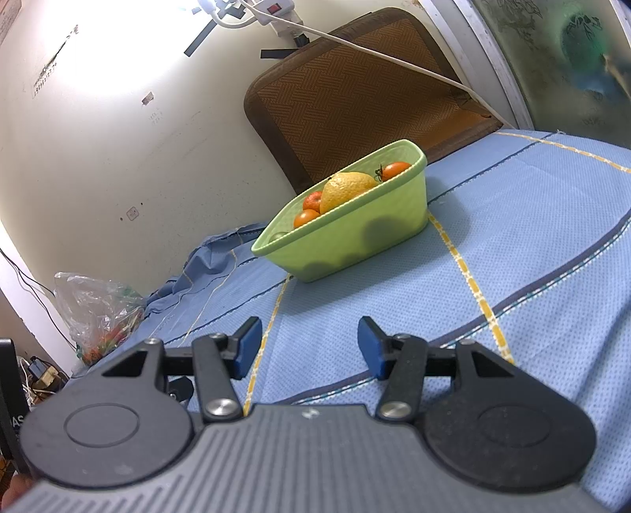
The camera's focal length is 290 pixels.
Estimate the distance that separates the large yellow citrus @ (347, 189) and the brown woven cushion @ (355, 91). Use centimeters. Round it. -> 30 centimeters.
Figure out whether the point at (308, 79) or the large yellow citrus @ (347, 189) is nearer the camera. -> The large yellow citrus @ (347, 189).
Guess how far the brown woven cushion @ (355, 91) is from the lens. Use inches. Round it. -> 18 inches.
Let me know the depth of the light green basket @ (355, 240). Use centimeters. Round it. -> 24 centimeters.
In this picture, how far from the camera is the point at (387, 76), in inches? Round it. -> 18 inches.
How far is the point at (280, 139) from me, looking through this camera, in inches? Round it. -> 20 inches.
